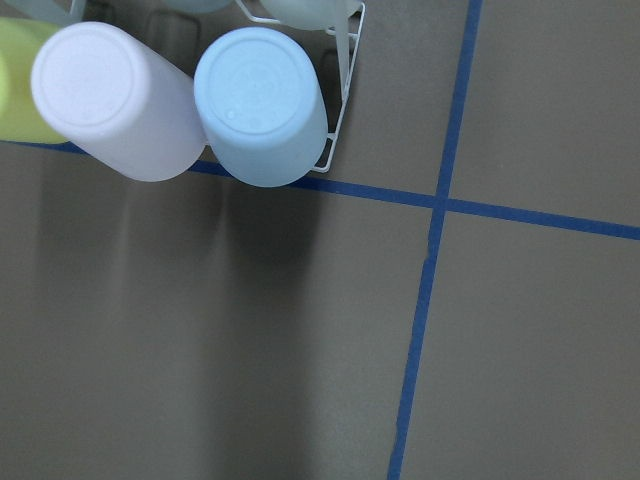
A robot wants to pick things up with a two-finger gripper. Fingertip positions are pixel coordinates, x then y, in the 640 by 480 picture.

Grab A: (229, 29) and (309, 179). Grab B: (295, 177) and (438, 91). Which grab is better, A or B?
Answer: A

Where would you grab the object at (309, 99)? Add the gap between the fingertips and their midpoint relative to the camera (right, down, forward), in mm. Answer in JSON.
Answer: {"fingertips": [[200, 162], [331, 63]], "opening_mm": 85, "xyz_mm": [-29, -64, 238]}

